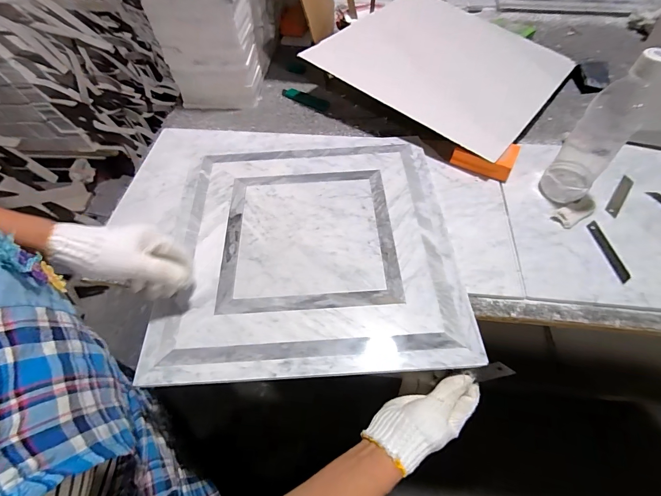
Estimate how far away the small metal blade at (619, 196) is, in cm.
53.3
